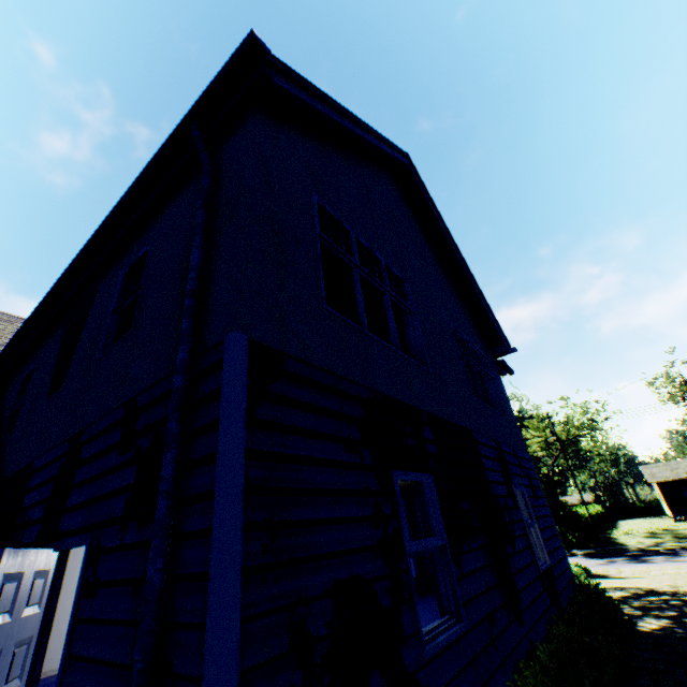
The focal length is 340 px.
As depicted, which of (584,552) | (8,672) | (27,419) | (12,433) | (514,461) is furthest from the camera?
(584,552)

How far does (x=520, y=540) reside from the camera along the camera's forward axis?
637 cm

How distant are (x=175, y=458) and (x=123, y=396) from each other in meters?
1.71

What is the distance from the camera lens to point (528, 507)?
7828 millimetres

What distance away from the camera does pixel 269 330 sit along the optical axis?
3086 mm

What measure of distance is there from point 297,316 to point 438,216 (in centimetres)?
837

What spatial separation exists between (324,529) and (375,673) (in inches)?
41.8

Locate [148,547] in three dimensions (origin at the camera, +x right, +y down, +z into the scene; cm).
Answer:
(-142, 149, 251)

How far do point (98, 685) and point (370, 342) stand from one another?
384 cm

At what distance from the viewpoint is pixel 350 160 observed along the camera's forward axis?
23.5 feet

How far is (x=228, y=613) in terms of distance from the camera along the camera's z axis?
188 centimetres

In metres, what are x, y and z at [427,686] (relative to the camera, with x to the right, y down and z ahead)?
(0.72, 2.92, 2.93)

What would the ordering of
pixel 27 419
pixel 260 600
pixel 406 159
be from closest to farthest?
1. pixel 260 600
2. pixel 27 419
3. pixel 406 159

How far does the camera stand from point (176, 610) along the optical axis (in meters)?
2.10

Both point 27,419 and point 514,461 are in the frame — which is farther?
point 514,461

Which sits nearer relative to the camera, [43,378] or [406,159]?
[43,378]

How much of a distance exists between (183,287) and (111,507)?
2.21 m

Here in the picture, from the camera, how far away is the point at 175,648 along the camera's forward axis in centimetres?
200

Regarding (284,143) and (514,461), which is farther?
(514,461)

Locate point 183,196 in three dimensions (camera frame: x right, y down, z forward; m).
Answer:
(-2.25, -2.06, 4.82)

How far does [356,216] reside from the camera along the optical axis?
614 cm

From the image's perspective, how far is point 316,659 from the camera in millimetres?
2205

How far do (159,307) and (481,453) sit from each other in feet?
19.6
